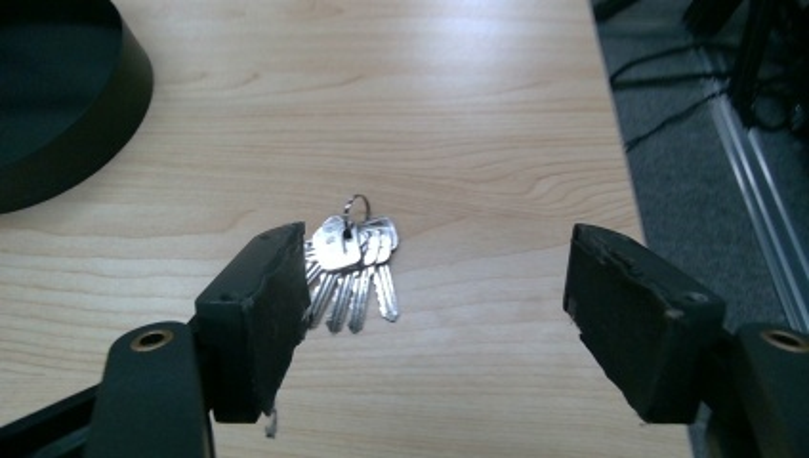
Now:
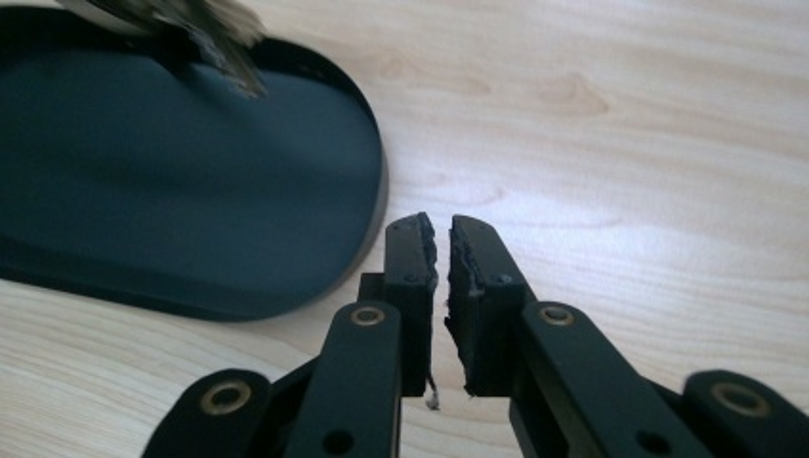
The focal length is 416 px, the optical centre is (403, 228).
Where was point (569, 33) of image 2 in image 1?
out of view
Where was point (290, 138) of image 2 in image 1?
[63, 66]
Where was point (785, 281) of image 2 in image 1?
[499, 94]
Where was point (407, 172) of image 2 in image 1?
[172, 75]
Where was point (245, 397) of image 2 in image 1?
on the gripper
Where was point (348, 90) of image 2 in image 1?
[118, 25]
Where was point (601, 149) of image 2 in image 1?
[339, 36]
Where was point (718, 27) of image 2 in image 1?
out of view
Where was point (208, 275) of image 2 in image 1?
out of view
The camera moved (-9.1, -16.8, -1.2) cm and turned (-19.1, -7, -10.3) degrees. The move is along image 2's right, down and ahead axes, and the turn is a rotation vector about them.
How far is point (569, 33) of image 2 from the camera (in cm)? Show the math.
Match in image 1: out of view, so can't triangulate
Estimated depth ≈ 24.0 cm
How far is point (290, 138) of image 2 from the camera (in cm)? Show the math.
Match in image 1: (63, 66)
Lens distortion: small
With the camera's turn undone = (63, 66) rotated by (19.1, 7, 10.3) degrees = (124, -167)
Parallax in y = -167 − 138 = -305 px
Pixels from centre = -167 − 228 = -395 px
Depth = (focal length × move down − pixels from centre × move ahead) ÷ parallax = (416 × (-16.8) − (-395) × (-1.2)) ÷ (-305) = (-6988.8 − 474) ÷ (-305) = -7462.8 ÷ (-305) = 24.5 cm
